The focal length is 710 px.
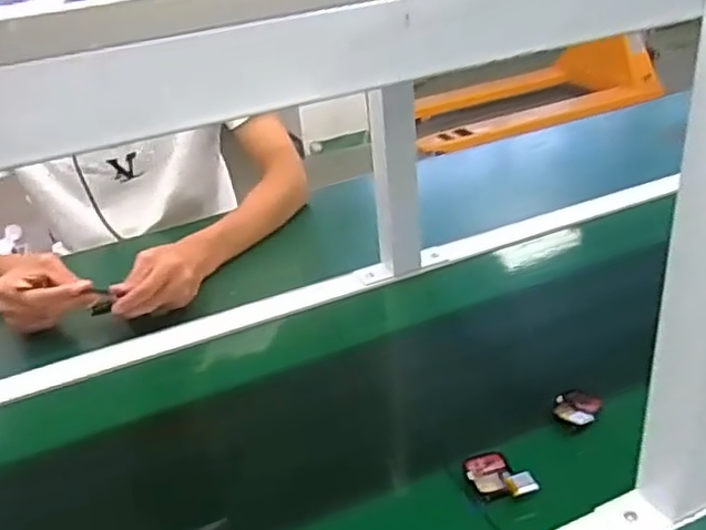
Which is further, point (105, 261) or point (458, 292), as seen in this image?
point (105, 261)

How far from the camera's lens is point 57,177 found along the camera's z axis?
100.4 centimetres

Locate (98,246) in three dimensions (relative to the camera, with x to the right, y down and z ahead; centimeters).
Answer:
(-38.8, -2.8, 107.5)

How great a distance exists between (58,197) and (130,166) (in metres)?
0.112

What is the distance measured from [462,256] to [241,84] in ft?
2.025

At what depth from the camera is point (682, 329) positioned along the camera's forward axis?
471 millimetres

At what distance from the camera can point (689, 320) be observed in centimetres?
46.4

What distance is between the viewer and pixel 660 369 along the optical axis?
499 millimetres

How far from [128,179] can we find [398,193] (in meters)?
0.441

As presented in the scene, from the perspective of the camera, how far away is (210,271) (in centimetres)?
89.6

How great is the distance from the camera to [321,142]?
2.821m

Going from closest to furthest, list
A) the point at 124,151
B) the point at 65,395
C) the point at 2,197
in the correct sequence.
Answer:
the point at 65,395, the point at 124,151, the point at 2,197

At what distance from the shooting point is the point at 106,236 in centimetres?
106.1

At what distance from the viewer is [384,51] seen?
1.073ft

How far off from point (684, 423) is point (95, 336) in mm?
643

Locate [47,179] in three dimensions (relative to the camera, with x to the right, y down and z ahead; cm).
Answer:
(-43.6, -12.3, 100.5)

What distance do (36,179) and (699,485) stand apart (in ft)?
2.948

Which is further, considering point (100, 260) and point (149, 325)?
point (100, 260)

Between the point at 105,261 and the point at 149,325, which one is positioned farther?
the point at 105,261

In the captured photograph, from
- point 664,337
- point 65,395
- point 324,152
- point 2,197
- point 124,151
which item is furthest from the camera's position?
point 324,152

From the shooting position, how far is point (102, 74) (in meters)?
0.297

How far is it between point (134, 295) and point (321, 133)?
2.081 m

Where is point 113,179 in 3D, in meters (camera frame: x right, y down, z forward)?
(-0.351, -0.126, 1.035)
